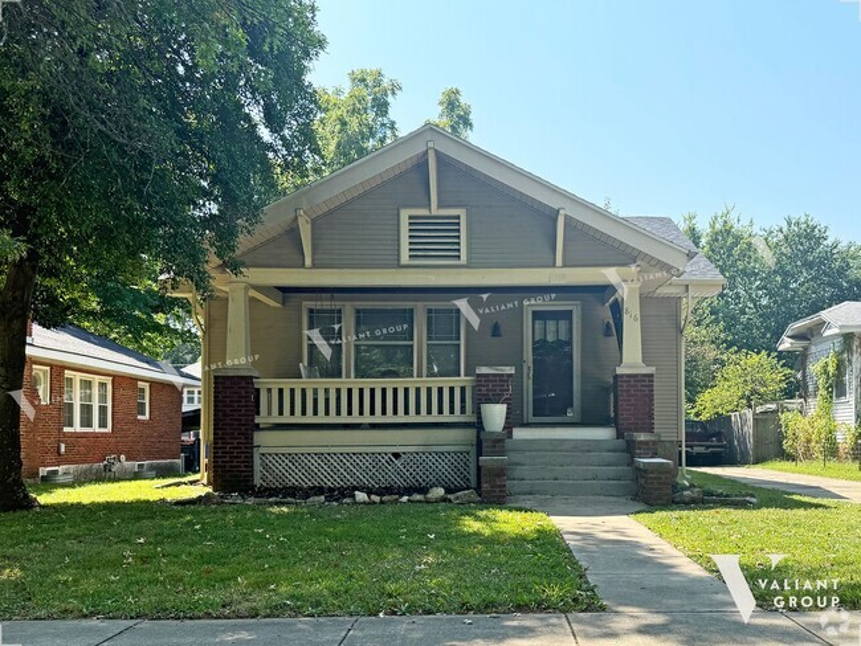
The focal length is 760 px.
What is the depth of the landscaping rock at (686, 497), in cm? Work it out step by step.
Opposite edges: (672, 498), (703, 495)
Real span ≈ 40.5 cm
Apparent span = √((703 - 672)² + (498 - 495)²) = 31 px
Depth = focal length · real span / apparent span = 760 · 40.5 / 31 = 992.9 cm
